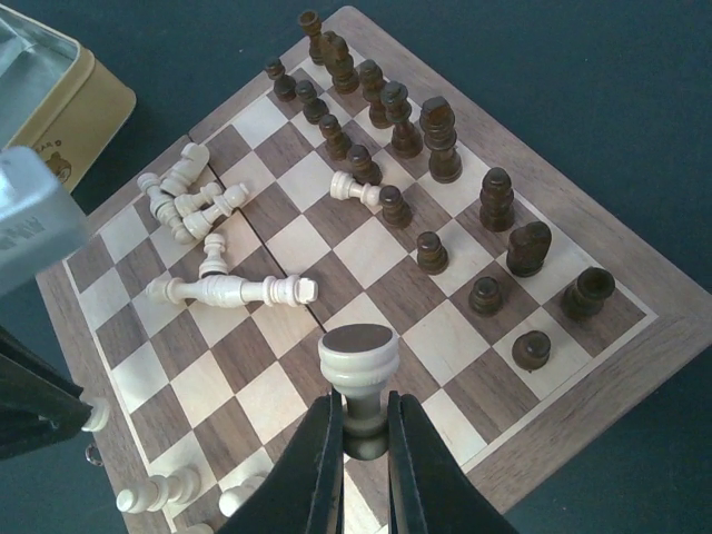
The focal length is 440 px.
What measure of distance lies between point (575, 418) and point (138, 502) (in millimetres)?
188

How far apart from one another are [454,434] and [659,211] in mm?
155

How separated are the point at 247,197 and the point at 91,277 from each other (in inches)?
4.65

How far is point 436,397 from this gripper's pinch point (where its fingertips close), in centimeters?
11.3

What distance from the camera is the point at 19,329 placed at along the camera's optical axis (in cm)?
31.7

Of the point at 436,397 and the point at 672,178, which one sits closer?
the point at 436,397

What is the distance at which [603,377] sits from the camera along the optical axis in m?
0.18

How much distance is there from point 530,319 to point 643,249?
0.197 feet

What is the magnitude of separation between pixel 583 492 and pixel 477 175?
0.16 metres

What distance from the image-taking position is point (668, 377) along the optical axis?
7.04 inches

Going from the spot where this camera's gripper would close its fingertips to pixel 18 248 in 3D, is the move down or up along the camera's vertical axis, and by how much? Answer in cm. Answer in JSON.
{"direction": "up", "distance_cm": 4.0}

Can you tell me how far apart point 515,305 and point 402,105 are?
0.11m

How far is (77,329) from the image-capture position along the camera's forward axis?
0.27m

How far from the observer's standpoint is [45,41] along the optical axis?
40.1cm

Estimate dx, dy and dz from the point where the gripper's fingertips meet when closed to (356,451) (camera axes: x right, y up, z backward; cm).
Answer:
(-0.2, -0.3, 0.8)

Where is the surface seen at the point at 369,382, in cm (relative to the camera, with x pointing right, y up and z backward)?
(0.3, -2.2, -8.3)

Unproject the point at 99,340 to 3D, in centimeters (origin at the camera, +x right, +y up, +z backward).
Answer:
(-15.4, -4.4, -26.4)

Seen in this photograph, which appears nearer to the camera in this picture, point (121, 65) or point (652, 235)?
point (652, 235)

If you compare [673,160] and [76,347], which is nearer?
[673,160]

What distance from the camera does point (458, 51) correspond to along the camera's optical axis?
0.942 ft

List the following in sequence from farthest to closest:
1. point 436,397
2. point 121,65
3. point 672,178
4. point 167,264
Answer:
point 121,65
point 167,264
point 672,178
point 436,397

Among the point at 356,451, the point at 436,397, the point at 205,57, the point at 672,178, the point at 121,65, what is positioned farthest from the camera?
the point at 121,65

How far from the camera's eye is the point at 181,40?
0.37 m

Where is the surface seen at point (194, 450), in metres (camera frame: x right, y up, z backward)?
(-0.082, -0.094, -0.224)

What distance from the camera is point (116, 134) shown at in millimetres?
356

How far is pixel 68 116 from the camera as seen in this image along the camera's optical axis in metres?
0.32

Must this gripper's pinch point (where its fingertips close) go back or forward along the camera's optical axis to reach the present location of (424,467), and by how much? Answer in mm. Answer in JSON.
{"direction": "back", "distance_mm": 34}
